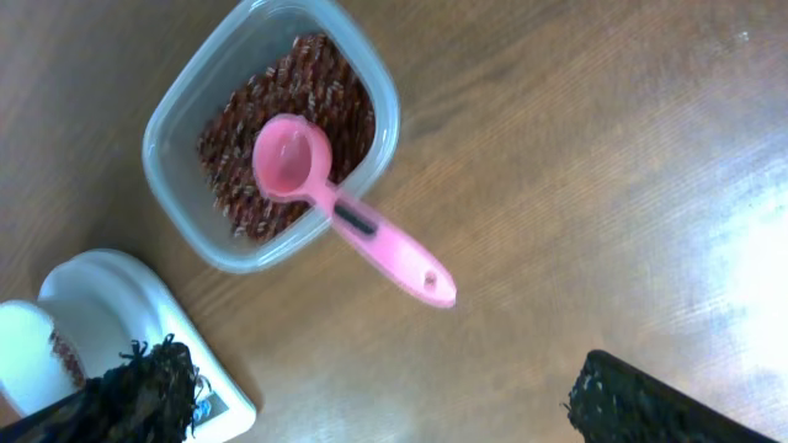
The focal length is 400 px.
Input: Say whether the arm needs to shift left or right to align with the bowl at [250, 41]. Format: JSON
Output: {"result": "left"}
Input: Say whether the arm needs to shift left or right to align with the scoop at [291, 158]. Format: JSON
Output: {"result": "left"}
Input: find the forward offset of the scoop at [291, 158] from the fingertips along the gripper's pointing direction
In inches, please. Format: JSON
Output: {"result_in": 6.0}
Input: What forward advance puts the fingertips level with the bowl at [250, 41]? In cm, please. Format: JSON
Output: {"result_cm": 17.5}
